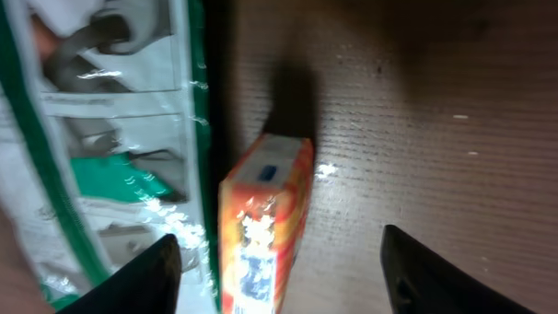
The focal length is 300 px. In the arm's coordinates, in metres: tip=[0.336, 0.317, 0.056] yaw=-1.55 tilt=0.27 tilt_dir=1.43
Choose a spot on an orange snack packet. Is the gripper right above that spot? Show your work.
Orange snack packet: pixel (267, 183)
Going straight down, the gripper lands at: (284, 228)
Offset right in the picture ~ -0.007 m
Offset up in the picture ~ 0.016 m
Picture right, in the arm's axes = (cos(yaw), sin(yaw)) = (cos(-1.55), sin(-1.55)) = (0.021, -1.000)
Picture up, in the arm's axes = (-sin(yaw), cos(yaw)) = (1.000, 0.021)
Move = offset right * picture right + offset up * picture up = -0.007 * (0.021, -1.000) + 0.016 * (1.000, 0.021) = (0.016, 0.007) m
Goal = tip + move = (0.336, 0.317) + (0.016, 0.007) = (0.352, 0.324) m
Distance to move = sqrt(0.016**2 + 0.007**2) = 0.017 m
Lined up (within 0.02 m)? 0.017 < 0.02, so yes
